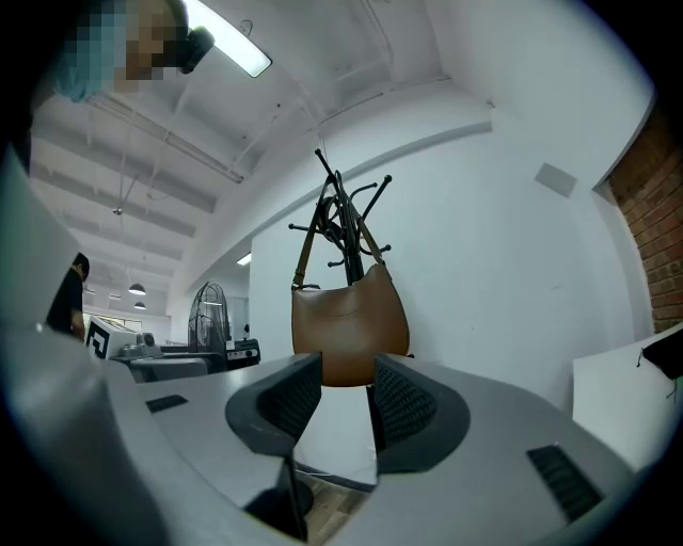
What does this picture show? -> A wide-angle view from a gripper shows a brown bag hanging on a black coat stand against a white wall, with people and equipment off to the left.
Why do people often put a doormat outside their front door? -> So that people can wipe dirt off their shoes before going inside.
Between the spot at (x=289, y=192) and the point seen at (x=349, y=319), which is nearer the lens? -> the point seen at (x=349, y=319)
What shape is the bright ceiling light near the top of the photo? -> A long rectangle
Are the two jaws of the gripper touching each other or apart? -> Apart
